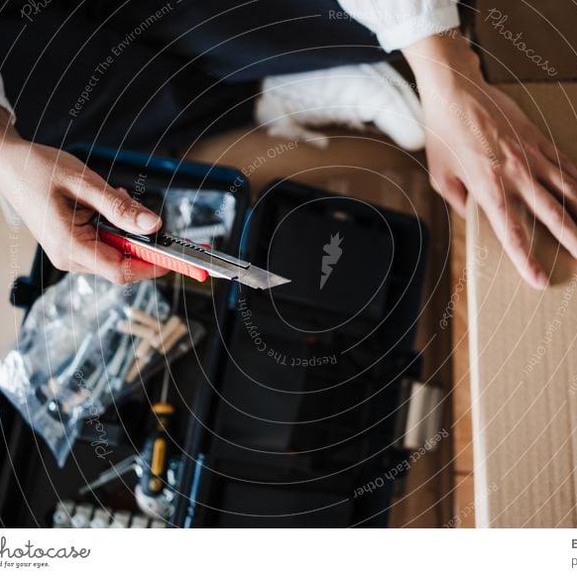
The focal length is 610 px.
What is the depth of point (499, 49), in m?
0.493
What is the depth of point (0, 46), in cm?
46.5
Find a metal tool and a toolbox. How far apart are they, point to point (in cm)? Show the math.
Metal tool: pixel (186, 256), depth ≈ 41.2 cm
Toolbox: pixel (251, 373), depth ≈ 51.7 cm
Difference in the image plane ≈ 9.9 cm
Depth difference = 51.7 − 41.2 = 10.5 cm
Distance = √(difference in the image plane² + depth difference²) = √(9.9² + 10.5²) = 14.4 cm
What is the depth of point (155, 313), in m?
0.530
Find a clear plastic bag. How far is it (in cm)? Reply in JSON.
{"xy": [86, 353], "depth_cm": 52.9}
